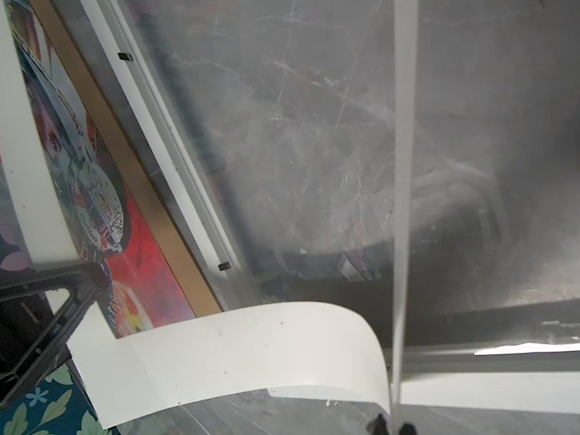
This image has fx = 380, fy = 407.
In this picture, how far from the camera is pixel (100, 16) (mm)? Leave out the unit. 272
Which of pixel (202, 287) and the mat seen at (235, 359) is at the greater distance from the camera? pixel (202, 287)
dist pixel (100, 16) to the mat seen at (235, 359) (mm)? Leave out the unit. 211
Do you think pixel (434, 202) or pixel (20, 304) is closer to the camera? pixel (434, 202)
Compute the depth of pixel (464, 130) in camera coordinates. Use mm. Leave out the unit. 143
